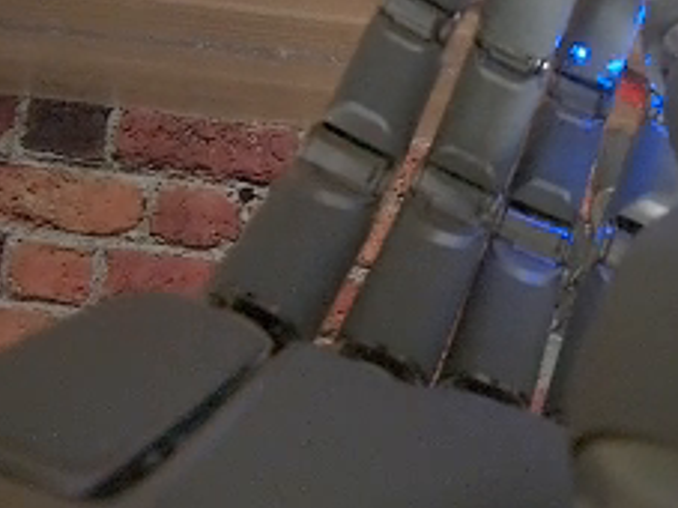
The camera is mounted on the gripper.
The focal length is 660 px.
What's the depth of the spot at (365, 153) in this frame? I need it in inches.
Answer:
~4.3 inches.
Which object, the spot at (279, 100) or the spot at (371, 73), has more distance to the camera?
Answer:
The spot at (279, 100).
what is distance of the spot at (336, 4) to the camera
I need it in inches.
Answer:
~14.8 inches.
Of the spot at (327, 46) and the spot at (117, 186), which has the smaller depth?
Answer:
The spot at (327, 46).
